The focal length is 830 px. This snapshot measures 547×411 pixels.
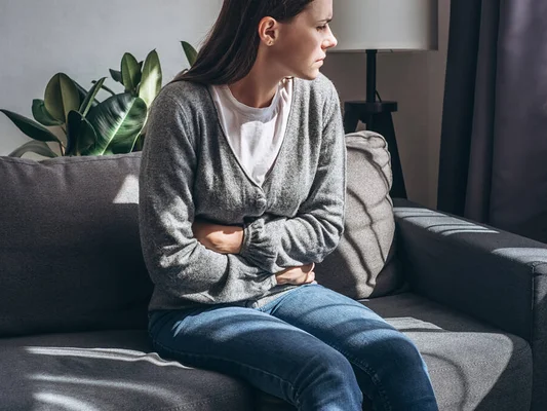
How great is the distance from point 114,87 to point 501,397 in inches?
53.7

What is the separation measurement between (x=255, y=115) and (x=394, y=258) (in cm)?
62

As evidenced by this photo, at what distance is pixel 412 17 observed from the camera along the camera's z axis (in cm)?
226

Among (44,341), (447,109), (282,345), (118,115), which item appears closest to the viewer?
(282,345)

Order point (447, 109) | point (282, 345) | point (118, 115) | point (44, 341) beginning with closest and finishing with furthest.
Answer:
point (282, 345), point (44, 341), point (118, 115), point (447, 109)

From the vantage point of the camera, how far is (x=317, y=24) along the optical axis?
5.16ft

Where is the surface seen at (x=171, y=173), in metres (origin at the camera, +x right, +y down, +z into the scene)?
(-0.19, -0.06, 1.53)

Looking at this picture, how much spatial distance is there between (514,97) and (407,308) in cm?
68

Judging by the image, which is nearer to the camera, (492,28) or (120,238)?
(120,238)

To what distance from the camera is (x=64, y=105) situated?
2086 millimetres

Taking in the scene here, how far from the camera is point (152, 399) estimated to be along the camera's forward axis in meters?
1.41

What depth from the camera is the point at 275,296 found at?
1.68m

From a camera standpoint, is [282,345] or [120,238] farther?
[120,238]

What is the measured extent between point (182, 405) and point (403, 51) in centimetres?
168

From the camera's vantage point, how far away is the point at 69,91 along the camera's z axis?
209cm

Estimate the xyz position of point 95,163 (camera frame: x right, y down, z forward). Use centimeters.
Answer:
(-39, -9, 183)

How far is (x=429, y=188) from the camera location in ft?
9.25

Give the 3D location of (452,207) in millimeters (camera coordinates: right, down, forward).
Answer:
(537, 5, 2487)

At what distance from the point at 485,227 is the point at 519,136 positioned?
1.11 ft

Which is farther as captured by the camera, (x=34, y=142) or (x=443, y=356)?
(x=34, y=142)

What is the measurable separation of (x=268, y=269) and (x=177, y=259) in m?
0.20

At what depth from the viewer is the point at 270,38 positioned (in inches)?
62.0

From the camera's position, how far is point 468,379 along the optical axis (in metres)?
1.61
